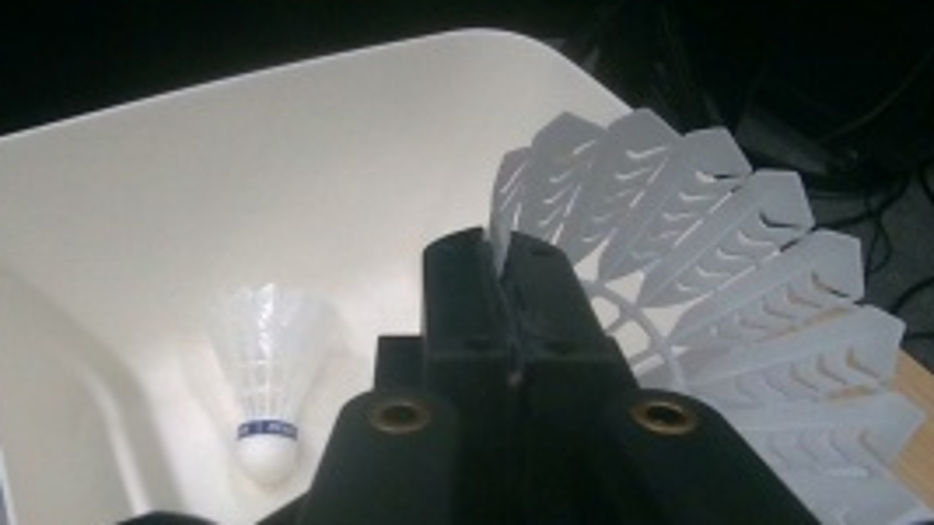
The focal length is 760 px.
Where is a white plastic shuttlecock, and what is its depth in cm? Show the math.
Location: (271, 320)
Opposite edges: (238, 449), (280, 289)
Span in the image = √((280 - 238)² + (449 - 289)²) = 165 px
True span ≈ 7.0 cm
Depth = focal length × true span / span in the image = 760 × 7.0 / 165 = 32.2 cm
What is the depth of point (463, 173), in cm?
39.2
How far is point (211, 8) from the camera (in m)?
1.26
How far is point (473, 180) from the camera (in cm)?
39.4
